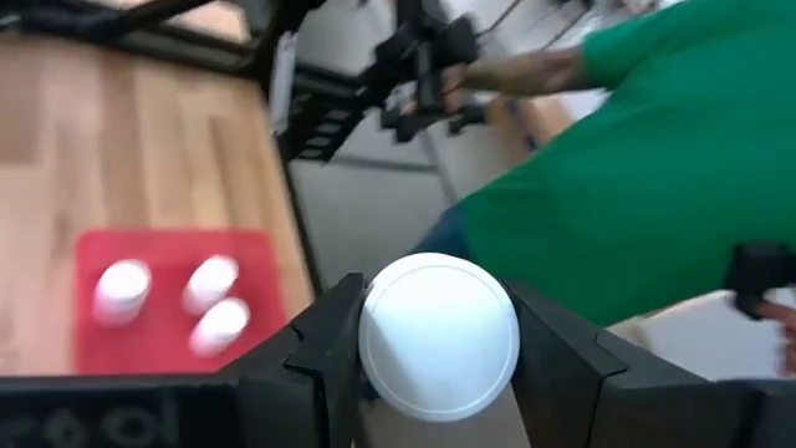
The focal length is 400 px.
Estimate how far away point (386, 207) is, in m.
2.173
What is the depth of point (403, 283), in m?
0.088
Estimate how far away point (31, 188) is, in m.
0.420
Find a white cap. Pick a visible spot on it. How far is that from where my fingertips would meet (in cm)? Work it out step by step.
Where the fingertips would meet: pixel (438, 298), depth ≈ 11.0 cm
White cap: pixel (438, 321), depth ≈ 8.8 cm
Forward = object depth - fingertip depth = 8.8 - 11.0 = -2.2 cm
Right of the fingertips ≈ -0.2 cm
Down from the fingertips ≈ 0.1 cm
Distance = sqrt(forward^2 + right^2 + down^2) = sqrt((-2.2)^2 + (-0.2)^2 + 0.1^2) = 2.2 cm
